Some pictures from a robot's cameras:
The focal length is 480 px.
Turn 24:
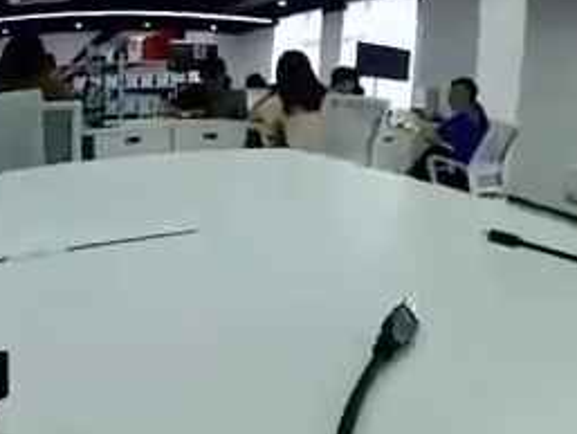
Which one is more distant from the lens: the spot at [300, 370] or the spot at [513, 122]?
spot at [513, 122]
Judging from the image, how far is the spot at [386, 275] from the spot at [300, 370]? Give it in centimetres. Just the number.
14.3
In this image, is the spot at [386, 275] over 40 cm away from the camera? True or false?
False
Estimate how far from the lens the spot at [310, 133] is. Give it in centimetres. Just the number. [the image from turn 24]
232.6
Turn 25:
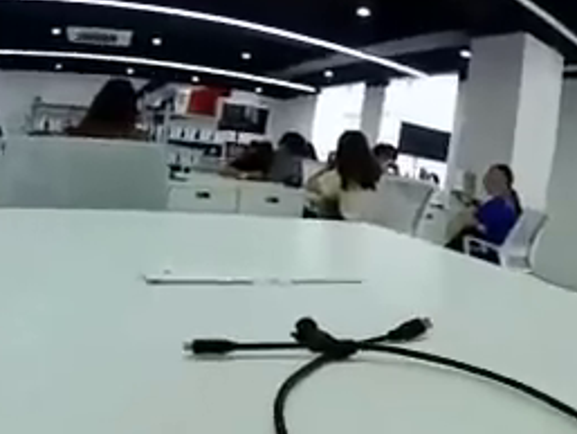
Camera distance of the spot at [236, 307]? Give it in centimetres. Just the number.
46.8
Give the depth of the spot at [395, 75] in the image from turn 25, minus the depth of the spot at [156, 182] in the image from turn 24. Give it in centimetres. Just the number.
529.9
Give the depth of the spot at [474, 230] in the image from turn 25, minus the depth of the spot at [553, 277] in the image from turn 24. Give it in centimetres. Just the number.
292.3
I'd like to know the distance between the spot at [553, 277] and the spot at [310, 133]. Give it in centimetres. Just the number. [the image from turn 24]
203.3
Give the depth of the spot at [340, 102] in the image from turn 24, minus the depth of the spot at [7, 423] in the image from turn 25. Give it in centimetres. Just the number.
207.1
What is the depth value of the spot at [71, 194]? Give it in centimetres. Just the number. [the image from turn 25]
111.8
